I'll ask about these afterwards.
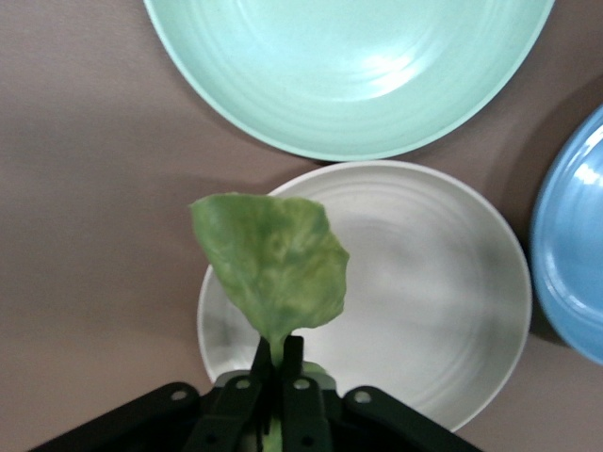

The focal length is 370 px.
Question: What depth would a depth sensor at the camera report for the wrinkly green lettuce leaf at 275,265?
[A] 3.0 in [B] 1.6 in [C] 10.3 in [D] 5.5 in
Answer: D

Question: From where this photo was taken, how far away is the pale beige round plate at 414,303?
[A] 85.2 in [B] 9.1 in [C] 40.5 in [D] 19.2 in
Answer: B

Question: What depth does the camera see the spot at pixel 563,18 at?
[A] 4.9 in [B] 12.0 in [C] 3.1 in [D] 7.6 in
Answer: D

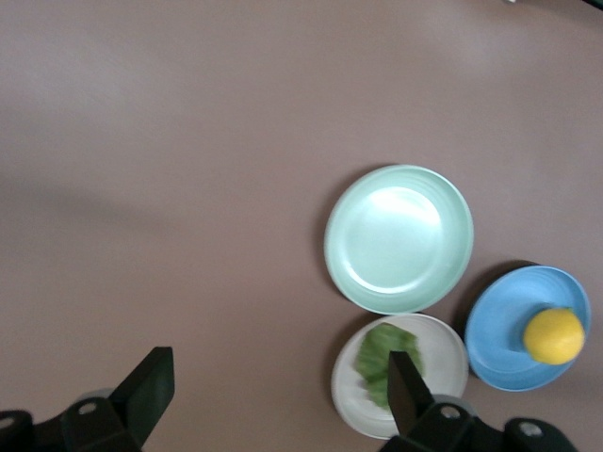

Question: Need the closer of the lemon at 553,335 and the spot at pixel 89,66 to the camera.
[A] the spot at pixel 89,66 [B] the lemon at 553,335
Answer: A

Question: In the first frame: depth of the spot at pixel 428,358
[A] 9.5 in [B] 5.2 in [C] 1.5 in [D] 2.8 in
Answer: A

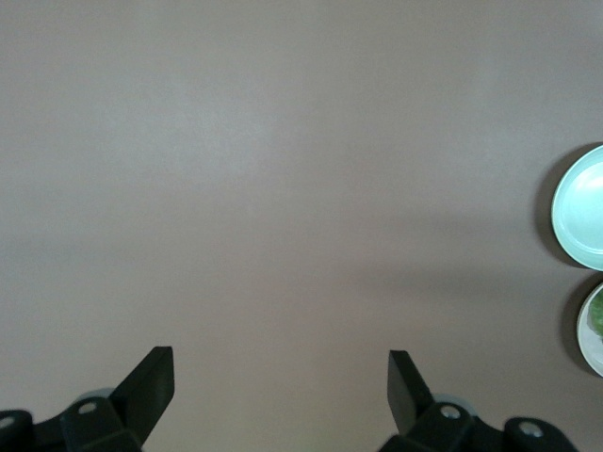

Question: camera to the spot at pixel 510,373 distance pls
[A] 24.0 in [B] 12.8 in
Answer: A

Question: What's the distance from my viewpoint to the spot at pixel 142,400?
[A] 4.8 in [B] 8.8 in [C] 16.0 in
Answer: A

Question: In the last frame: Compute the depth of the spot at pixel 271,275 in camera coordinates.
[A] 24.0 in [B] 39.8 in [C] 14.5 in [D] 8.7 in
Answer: A

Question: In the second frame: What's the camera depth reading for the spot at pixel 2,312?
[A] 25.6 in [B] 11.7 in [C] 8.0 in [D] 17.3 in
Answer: D

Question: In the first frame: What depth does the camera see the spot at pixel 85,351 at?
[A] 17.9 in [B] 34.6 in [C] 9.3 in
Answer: C

